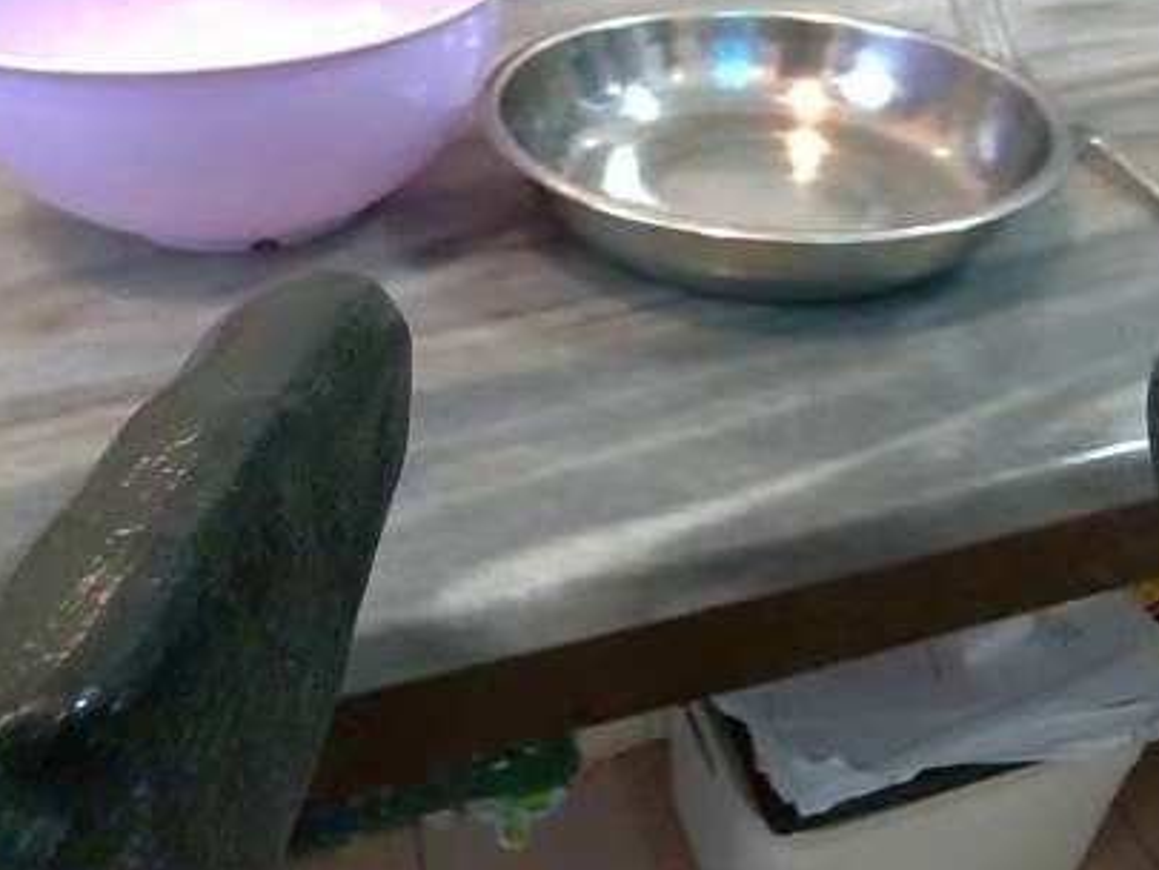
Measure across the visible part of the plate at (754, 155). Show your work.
Actual size ~ 14.4 cm
Edge pixels: (505, 155), (1074, 155)
Apparent size = 1074 - 505 = 569 px
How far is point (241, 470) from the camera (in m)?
0.067
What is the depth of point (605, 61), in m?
0.352
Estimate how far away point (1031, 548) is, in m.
0.244
